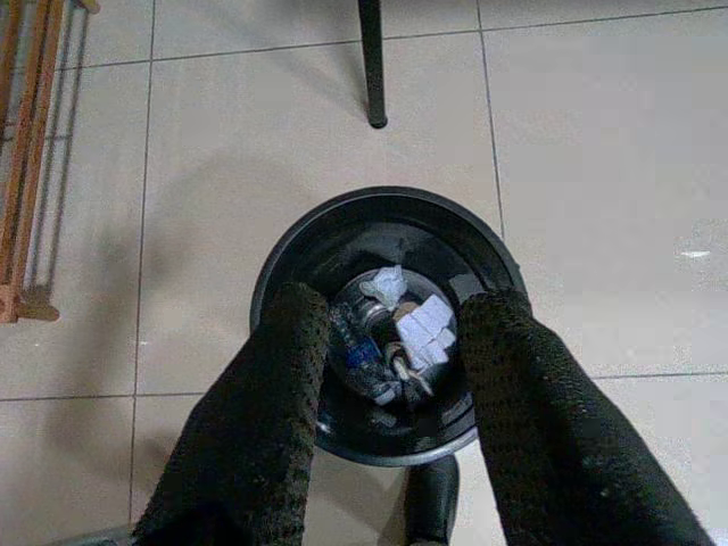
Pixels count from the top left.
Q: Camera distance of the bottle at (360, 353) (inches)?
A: 23.7 inches
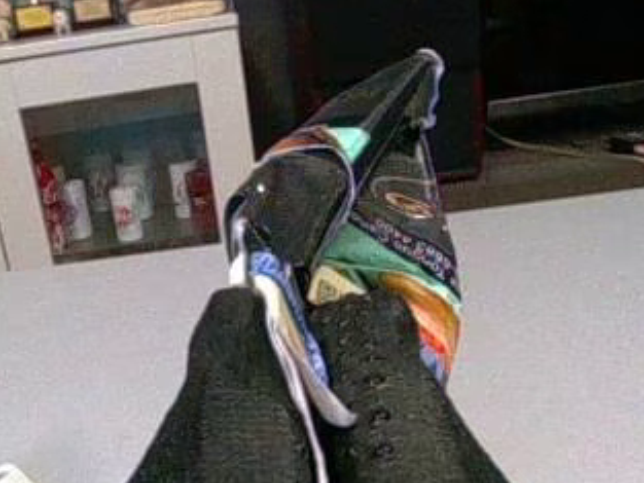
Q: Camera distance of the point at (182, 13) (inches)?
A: 43.1 inches
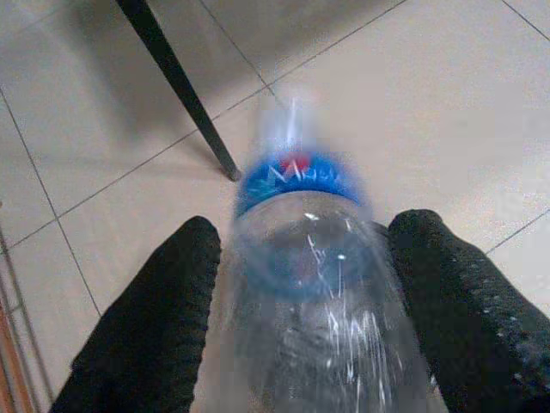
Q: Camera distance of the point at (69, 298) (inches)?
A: 29.1 inches
